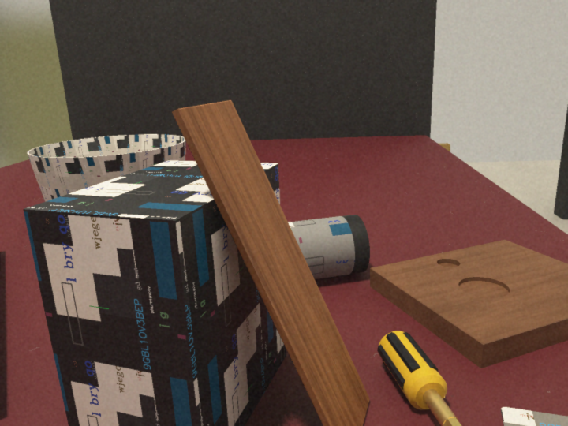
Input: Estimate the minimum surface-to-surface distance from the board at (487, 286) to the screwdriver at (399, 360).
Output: about 0.035 m
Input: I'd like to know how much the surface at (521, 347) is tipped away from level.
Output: about 90 degrees
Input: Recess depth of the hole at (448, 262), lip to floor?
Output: about 0.005 m
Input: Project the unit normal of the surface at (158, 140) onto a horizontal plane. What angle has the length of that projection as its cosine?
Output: about 7 degrees
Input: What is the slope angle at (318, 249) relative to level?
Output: about 70 degrees
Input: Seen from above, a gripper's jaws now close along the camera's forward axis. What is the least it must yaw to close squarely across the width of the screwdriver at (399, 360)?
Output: about 80 degrees
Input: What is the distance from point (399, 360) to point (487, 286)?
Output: about 0.146 m
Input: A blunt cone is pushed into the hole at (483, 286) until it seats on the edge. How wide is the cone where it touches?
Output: about 0.039 m
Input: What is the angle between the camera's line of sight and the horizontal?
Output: about 17 degrees
